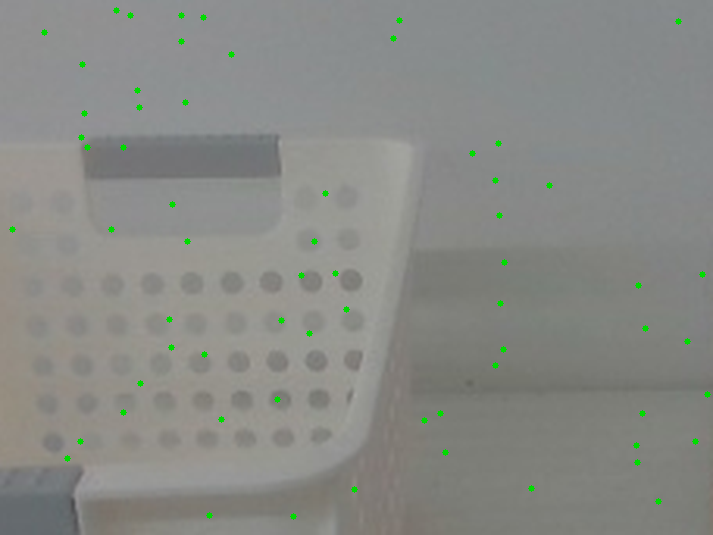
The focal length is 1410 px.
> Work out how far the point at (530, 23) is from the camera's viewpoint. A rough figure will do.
The distance from the camera to the point at (530, 23) is 589 millimetres.
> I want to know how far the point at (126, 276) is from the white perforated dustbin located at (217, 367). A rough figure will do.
The distance of the point at (126, 276) from the white perforated dustbin located at (217, 367) is about 49 millimetres.
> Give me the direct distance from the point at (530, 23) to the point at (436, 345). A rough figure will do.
Straight-line distance, the point at (530, 23) to the point at (436, 345): 155 millimetres.
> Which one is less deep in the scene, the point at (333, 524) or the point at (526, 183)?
From the camera's viewpoint, the closer of the point at (333, 524) and the point at (526, 183) is the point at (333, 524).
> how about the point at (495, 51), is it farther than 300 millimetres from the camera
Yes.
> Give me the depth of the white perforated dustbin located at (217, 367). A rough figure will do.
The image puts the white perforated dustbin located at (217, 367) at a depth of 554 millimetres.
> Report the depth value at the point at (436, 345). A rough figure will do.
From where the picture was taken, the point at (436, 345) is about 651 millimetres away.
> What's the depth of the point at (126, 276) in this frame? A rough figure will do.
From the viewpoint of this photo, the point at (126, 276) is 542 millimetres away.
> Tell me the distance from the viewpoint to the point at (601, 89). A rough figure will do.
The camera's distance to the point at (601, 89) comes out to 597 millimetres.
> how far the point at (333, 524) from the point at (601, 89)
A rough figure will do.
A straight line from the point at (333, 524) to the point at (601, 89) would be 348 millimetres long.
